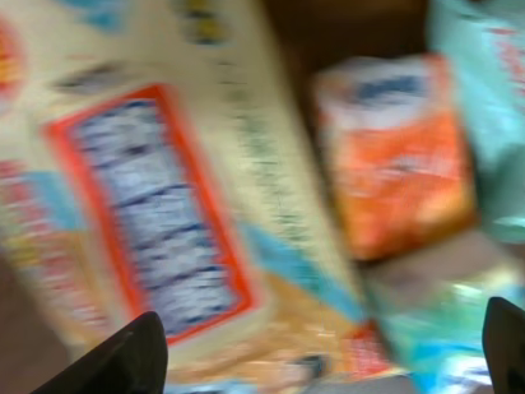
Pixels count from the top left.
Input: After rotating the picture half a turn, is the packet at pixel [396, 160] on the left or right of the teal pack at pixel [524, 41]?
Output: right
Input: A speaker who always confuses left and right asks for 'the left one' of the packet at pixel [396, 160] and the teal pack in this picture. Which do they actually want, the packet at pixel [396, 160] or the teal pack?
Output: the teal pack
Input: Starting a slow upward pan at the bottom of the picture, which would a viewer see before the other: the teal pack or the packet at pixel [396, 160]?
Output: the packet
